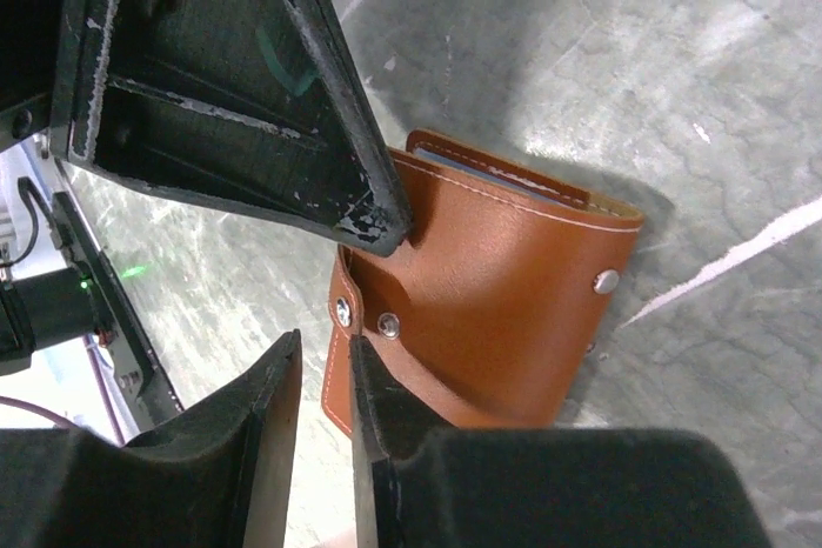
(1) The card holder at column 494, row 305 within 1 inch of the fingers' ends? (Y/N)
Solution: N
